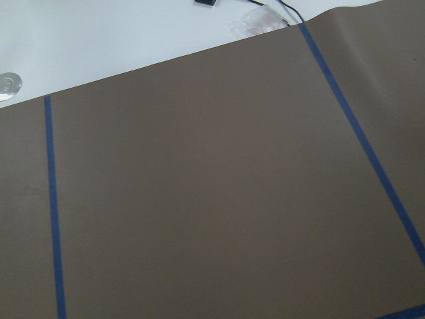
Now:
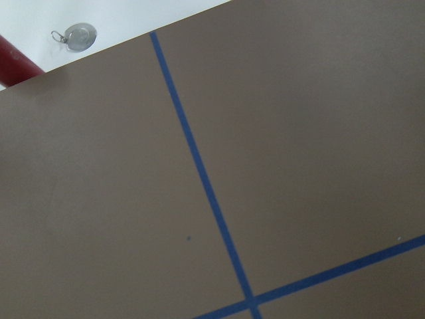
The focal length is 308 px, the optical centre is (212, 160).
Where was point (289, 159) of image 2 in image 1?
[172, 233]
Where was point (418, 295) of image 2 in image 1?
out of view
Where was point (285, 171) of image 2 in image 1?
[166, 247]
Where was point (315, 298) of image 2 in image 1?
out of view
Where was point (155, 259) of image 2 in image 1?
out of view
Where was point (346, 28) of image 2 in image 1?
[252, 101]
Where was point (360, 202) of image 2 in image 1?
[235, 289]
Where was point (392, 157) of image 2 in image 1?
[275, 242]
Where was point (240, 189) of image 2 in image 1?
[117, 262]
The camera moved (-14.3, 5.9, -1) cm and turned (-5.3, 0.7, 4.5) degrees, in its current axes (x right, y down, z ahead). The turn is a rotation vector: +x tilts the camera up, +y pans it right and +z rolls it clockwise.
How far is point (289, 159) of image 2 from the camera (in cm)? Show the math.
Same point in image 1: (172, 233)
Lens distortion: small
Without the rotation = (172, 233) rotated by (5.3, -0.7, -4.5) degrees = (174, 207)
Disparity in x = 174 - 289 = -115 px
Pixels from centre = 174 - 212 = -38 px
Depth = (focal length · move right - pixels from centre · move ahead) / disparity = (308 · (-14.3) - (-38) · (-1)) / (-115) = (-4404.4 - 38) / (-115) = -4442.4 / (-115) = 38.6 cm
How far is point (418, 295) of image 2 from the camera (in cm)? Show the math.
Same point in image 1: out of view, so can't triangulate
Depth by eye ≈ 32.8 cm
